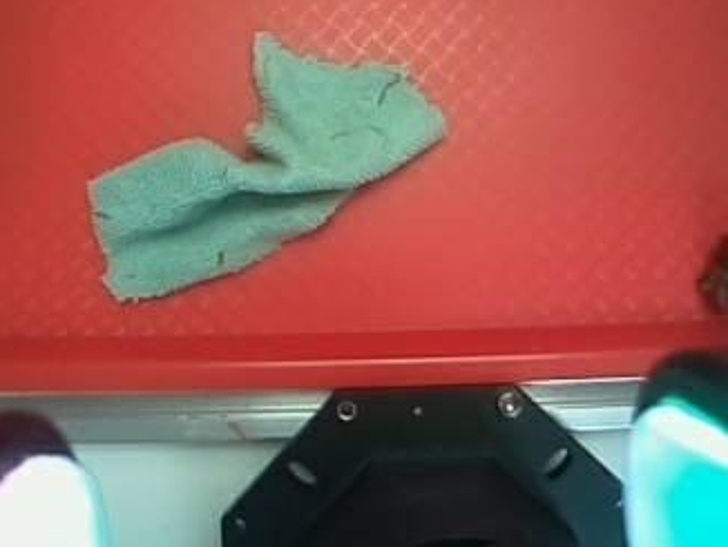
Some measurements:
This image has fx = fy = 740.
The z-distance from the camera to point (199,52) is 11.1 inches.
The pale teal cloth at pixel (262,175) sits 10.4 inches from the camera.
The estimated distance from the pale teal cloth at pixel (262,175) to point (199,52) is 2.4 inches.
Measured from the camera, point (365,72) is 10.8 inches away.
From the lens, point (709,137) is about 11.1 inches away.
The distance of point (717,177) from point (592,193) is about 2.0 inches.
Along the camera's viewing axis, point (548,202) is 11.1 inches out.
